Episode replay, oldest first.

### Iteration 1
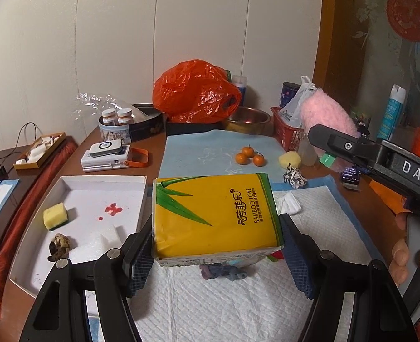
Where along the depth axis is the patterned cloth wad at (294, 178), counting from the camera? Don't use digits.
seventeen inches

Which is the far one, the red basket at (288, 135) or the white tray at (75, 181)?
the red basket

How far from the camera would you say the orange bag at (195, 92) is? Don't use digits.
twenty-four inches


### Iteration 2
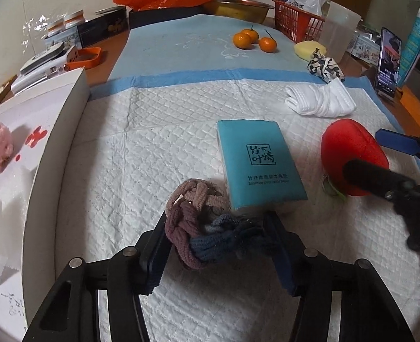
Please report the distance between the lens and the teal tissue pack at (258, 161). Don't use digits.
five inches

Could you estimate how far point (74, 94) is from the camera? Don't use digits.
six inches

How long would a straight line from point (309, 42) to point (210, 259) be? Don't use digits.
seventeen inches


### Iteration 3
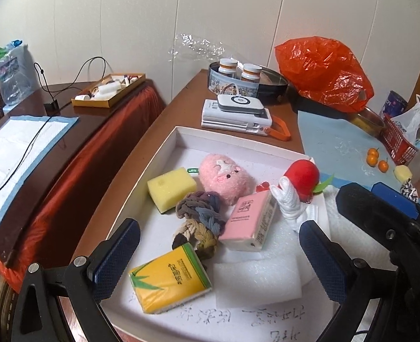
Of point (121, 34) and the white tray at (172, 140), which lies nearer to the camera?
the white tray at (172, 140)

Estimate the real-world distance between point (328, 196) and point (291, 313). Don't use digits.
nine inches

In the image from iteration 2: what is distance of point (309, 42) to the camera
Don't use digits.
twelve inches

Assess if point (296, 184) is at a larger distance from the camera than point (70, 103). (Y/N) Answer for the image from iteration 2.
N

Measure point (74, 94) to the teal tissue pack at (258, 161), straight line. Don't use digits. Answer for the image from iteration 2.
eight inches

